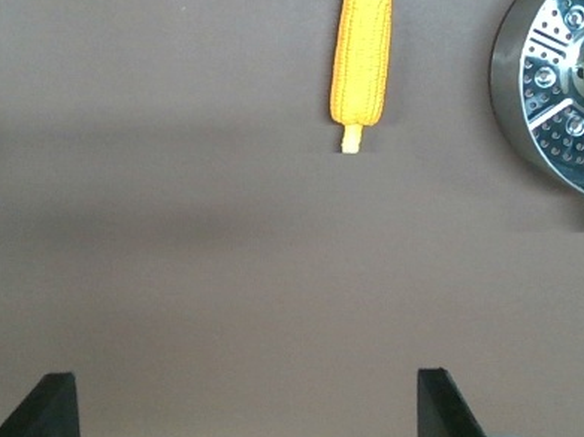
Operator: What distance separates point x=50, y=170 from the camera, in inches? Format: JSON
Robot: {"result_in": 23.1}
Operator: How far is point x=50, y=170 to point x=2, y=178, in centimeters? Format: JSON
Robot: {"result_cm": 5.2}
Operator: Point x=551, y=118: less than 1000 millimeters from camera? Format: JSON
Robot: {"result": true}
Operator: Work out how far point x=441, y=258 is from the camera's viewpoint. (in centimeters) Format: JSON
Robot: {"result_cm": 61.3}
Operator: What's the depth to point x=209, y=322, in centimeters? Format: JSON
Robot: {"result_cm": 63.4}
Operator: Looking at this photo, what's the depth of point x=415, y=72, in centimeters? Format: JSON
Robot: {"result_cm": 55.9}
